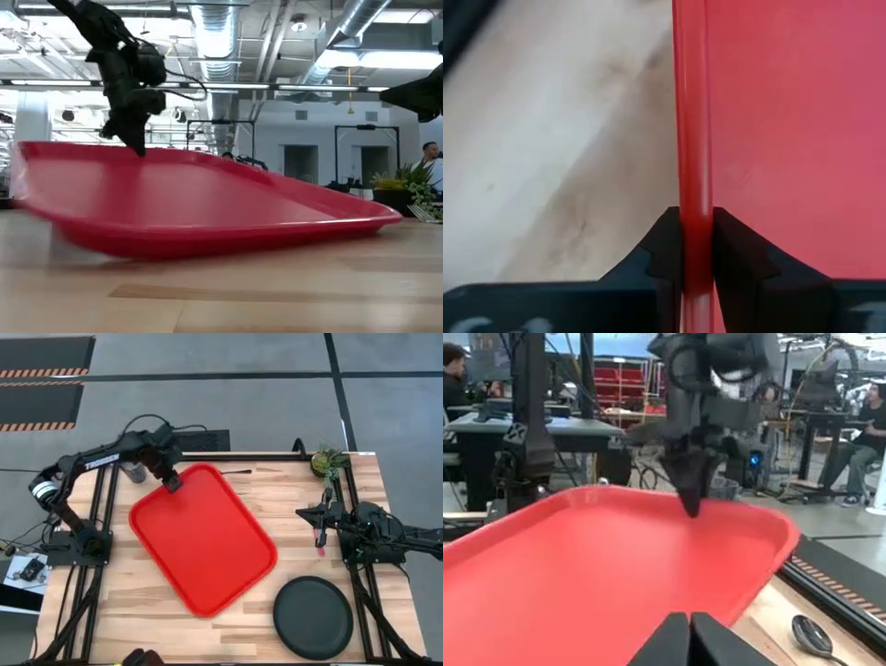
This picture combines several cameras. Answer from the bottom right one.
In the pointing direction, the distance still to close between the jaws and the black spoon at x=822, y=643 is 28.6 cm.
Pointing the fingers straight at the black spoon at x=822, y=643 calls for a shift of 16.9 cm to the right and 17.9 cm down.
